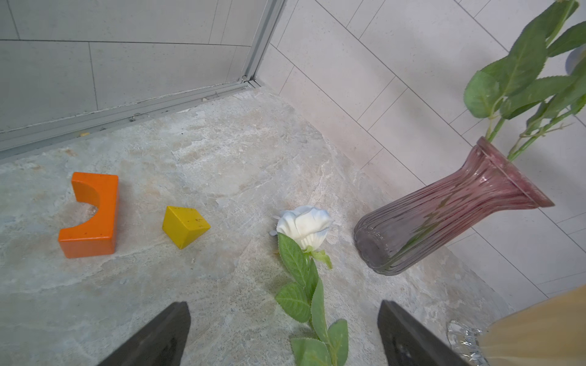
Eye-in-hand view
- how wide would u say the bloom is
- 5.7 centimetres
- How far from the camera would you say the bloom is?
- 23.9 centimetres
